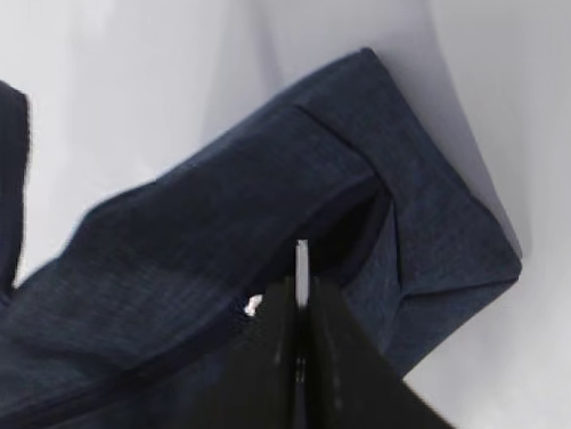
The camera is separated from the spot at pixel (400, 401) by 7.5 cm.
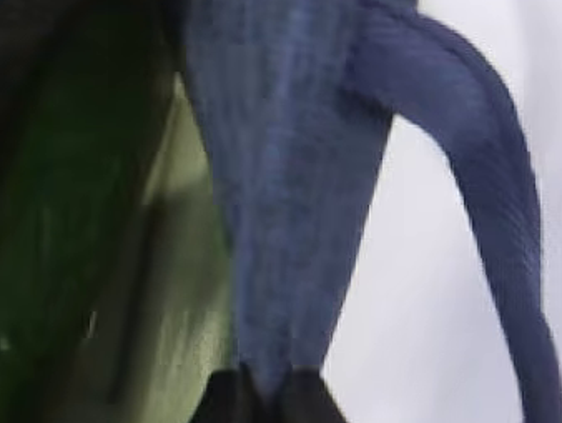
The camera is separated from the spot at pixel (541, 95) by 31.6 cm.
